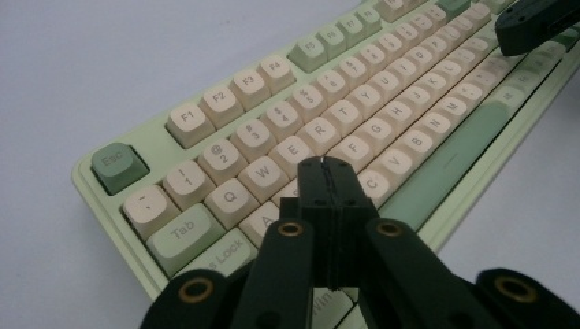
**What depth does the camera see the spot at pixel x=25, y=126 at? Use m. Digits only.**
0.185

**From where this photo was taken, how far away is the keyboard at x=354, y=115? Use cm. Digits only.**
16.0

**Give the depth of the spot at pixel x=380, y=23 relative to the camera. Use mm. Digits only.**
208

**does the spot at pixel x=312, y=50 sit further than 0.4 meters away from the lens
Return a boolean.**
false

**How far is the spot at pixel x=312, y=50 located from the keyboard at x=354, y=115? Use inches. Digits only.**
2.0

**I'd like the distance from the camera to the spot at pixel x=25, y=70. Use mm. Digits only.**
213

